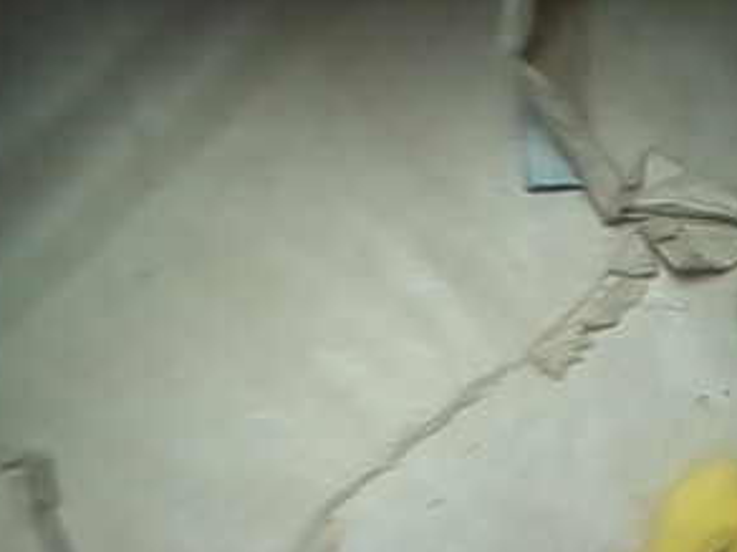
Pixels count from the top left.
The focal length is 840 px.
Query: Which of point column 137, row 520 or point column 89, row 97 is the shorter distance from the camera?
Result: Point column 137, row 520.
Query: camera to point column 18, row 276 distance pls
(in centimetres)
Result: 15.0 centimeters.
Query: I'd like the distance from the camera to point column 579, row 308. (in centimetres)
Result: 12.8 centimeters.
